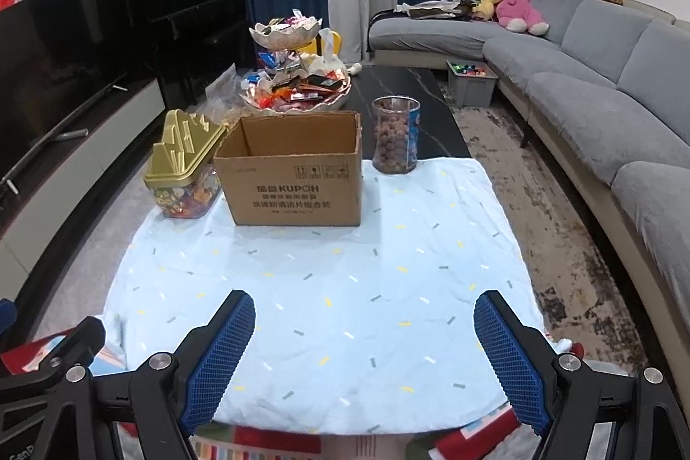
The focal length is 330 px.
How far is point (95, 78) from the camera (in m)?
1.33
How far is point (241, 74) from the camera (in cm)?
260.7
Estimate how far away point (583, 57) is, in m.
1.53
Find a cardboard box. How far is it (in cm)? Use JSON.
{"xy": [296, 181], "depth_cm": 50.5}
